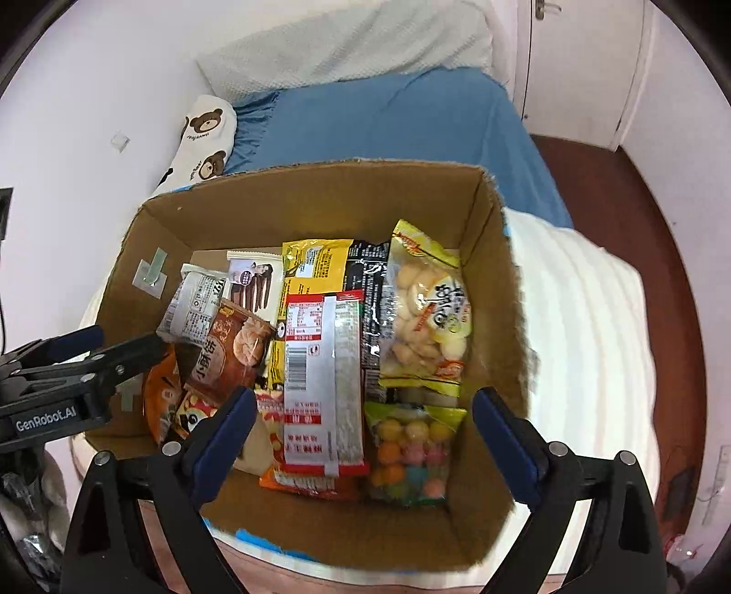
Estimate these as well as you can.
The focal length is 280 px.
Operator: Determine whether the surface at (543, 191) or the surface at (139, 332) is closer to the camera.
Robot: Going with the surface at (139, 332).
Operator: The surface at (379, 192) closer than the surface at (209, 260)? Answer yes or no.
Robot: Yes
Operator: How far does the camera sit from the surface at (340, 241), in cm?
Robot: Its depth is about 25.2cm.
